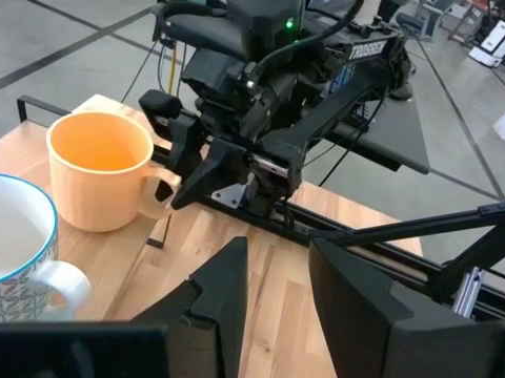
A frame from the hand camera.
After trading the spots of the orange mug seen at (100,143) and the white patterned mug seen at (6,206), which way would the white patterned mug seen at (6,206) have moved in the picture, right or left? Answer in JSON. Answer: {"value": "right"}
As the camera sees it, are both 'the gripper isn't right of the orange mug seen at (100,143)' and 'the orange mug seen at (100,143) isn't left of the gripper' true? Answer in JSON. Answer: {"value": "no"}
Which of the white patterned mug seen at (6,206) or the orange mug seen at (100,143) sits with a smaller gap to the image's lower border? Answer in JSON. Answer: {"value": "the white patterned mug"}
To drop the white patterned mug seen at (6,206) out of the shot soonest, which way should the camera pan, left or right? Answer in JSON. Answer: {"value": "right"}
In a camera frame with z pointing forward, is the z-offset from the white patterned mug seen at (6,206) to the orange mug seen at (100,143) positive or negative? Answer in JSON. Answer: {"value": "positive"}
